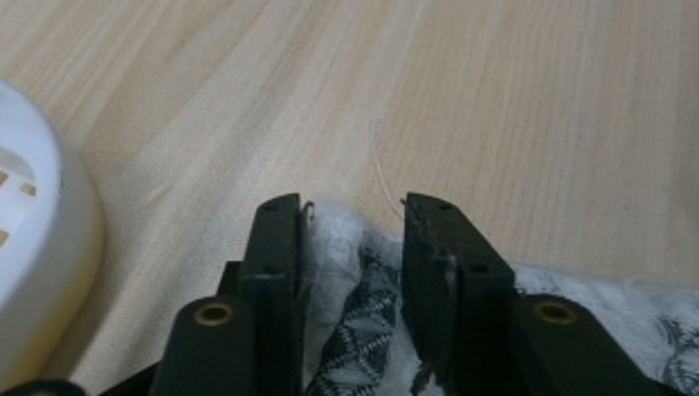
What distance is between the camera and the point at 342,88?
0.440ft

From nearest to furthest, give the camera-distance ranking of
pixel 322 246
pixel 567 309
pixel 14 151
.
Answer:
pixel 567 309 → pixel 14 151 → pixel 322 246

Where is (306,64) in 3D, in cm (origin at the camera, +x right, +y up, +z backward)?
(-1.2, 3.8, -13.6)

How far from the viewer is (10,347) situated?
0.271 feet

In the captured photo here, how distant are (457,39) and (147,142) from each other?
0.093 metres

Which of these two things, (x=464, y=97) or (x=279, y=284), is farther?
(x=464, y=97)

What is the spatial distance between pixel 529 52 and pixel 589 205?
50 millimetres

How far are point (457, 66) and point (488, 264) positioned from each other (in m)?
0.085

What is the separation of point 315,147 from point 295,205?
0.092 ft

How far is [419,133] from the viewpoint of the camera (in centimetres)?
13.0

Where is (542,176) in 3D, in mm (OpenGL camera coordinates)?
(49, 6, -129)

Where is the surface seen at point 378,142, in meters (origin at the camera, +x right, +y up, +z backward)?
(0.007, 0.014, -0.128)

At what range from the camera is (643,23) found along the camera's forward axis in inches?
6.18

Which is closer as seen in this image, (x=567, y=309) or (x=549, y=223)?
(x=567, y=309)

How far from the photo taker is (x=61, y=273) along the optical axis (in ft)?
0.294

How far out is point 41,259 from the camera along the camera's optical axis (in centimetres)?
8.4

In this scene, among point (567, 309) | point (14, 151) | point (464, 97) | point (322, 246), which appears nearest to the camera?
point (567, 309)

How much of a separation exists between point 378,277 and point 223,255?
3.6 centimetres

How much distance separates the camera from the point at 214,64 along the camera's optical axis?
0.437ft

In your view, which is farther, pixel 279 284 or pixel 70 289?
pixel 70 289

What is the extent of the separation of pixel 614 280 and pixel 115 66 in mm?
138

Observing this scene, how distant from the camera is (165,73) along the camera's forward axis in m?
0.130

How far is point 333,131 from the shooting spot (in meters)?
0.128
